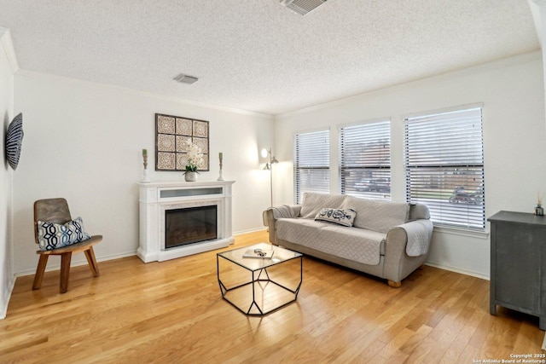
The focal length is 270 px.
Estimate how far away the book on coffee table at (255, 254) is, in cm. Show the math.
Endpoints: (243, 253), (273, 254)
Actual span ≈ 30.8 cm
Span in the image = √((273 − 243)² + (254 − 253)²) = 30 px
Distance from the camera = focal length × actual span ÷ span in the image = 270 × 30.8 ÷ 30 = 277.2 cm
